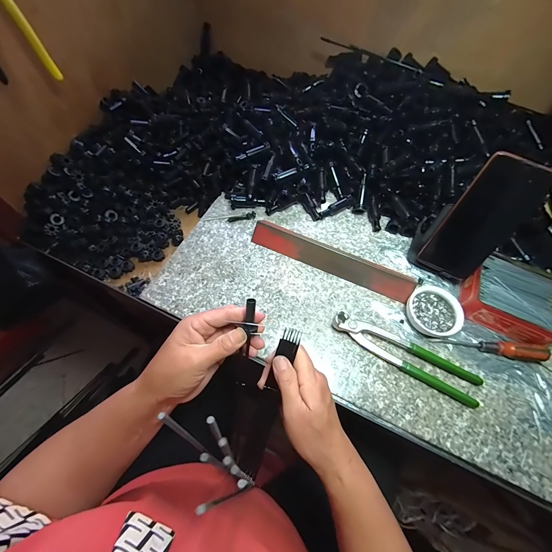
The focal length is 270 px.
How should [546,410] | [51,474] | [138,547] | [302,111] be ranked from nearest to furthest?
[138,547], [51,474], [546,410], [302,111]

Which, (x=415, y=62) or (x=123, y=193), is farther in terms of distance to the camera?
(x=415, y=62)

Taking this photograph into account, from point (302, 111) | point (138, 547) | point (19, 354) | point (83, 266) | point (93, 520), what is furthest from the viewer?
point (19, 354)

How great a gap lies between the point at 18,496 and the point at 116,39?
671mm

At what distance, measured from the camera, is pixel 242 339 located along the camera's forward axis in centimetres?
27.8

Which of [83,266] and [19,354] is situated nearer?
[83,266]

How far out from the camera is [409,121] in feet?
1.580

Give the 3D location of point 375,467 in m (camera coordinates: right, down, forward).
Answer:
(0.296, 0.567, 0.808)

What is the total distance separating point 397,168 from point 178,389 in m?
0.460

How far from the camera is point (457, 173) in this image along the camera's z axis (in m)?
0.474

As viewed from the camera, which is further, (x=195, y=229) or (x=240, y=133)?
(x=240, y=133)

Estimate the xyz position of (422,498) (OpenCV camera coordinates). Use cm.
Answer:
(38.9, 59.3, 72.7)

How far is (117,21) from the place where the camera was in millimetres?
478

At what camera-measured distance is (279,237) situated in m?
0.445

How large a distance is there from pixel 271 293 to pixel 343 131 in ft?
1.076

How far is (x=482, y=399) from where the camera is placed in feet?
1.162

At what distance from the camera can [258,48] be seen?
64.6cm

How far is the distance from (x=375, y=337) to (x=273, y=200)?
0.279m

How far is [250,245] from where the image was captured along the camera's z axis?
17.83 inches

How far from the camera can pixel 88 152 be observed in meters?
0.463

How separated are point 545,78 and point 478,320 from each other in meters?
0.449

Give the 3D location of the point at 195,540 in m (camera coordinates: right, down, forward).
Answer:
(-0.069, 0.226, 0.233)

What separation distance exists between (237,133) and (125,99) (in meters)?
0.206
